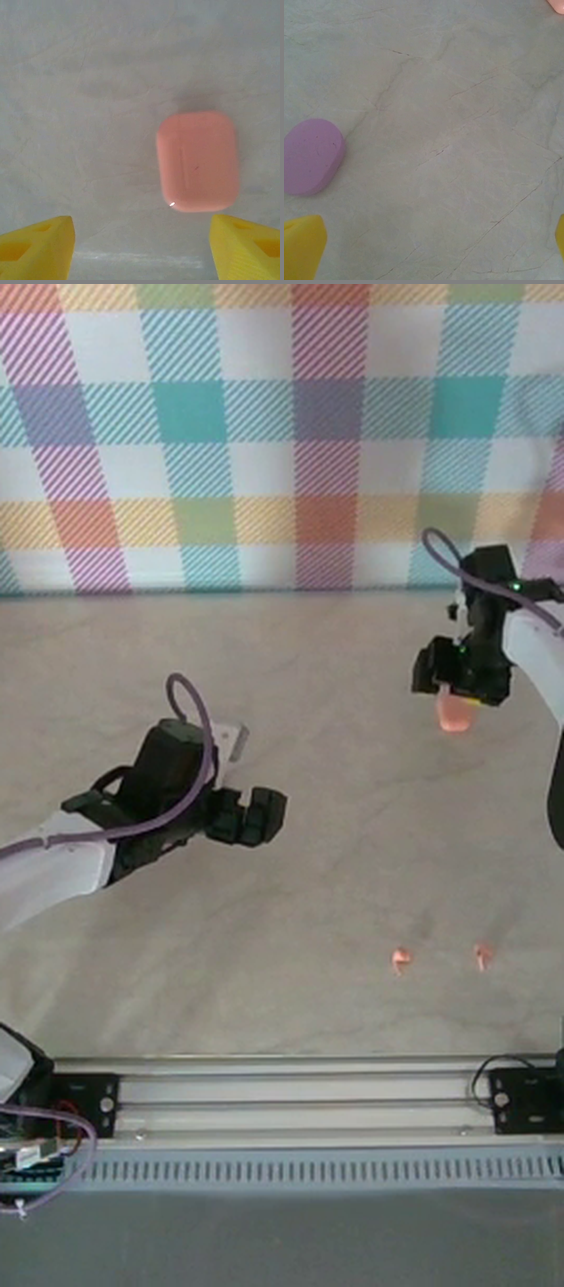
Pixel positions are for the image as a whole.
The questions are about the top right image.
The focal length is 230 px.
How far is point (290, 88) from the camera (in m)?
0.20
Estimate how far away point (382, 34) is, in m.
0.24
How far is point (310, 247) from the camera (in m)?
0.09
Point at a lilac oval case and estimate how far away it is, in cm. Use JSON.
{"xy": [306, 155], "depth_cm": 16.6}
